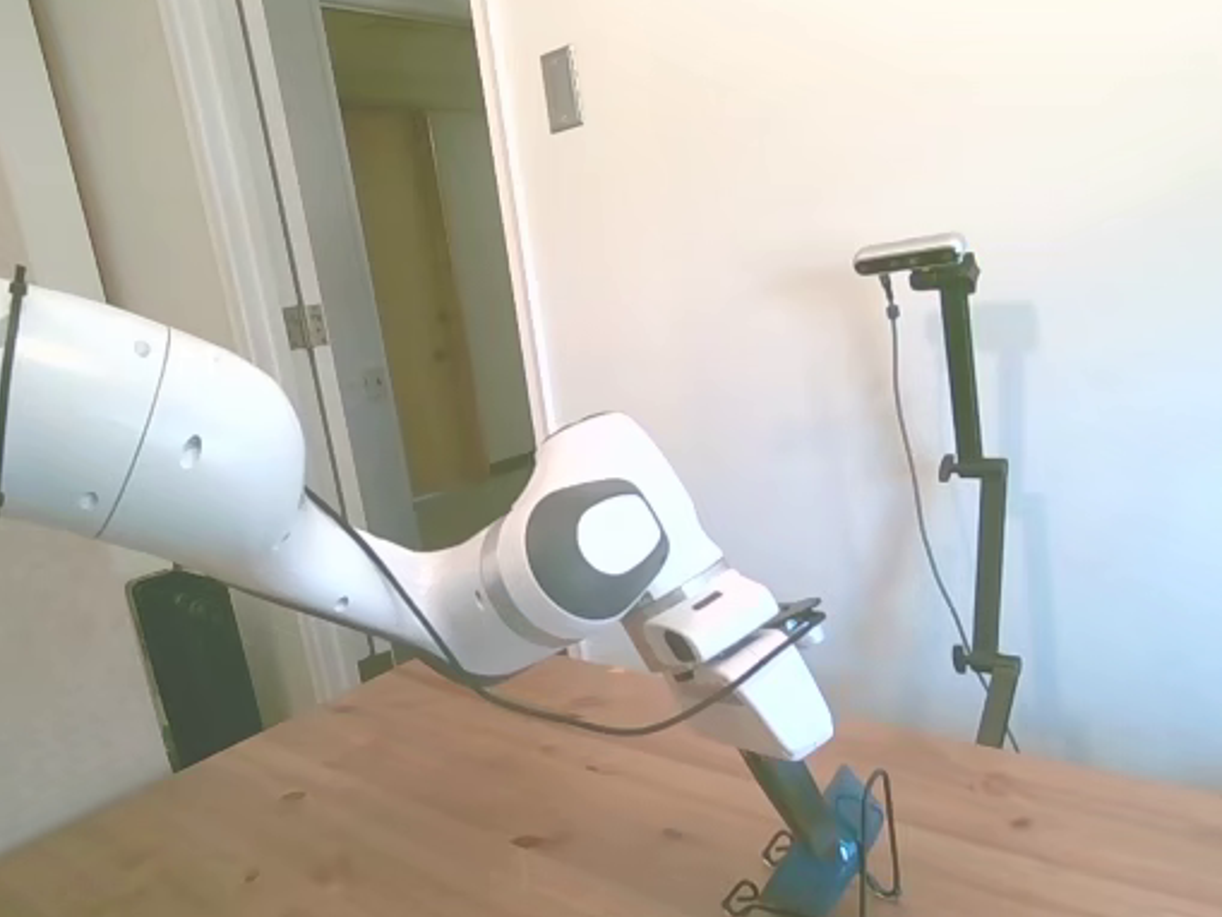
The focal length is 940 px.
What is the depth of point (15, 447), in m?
0.396
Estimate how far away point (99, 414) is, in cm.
40.6
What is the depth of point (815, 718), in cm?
57.3
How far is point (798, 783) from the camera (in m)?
0.643
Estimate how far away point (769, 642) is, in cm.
58.5
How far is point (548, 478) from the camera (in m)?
0.602
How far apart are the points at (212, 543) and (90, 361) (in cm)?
10.0
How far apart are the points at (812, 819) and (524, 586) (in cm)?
26.7
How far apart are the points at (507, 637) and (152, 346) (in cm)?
26.4
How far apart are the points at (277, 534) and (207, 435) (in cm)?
7.0
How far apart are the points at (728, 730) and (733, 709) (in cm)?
4.4
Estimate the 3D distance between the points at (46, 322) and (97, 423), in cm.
4.8
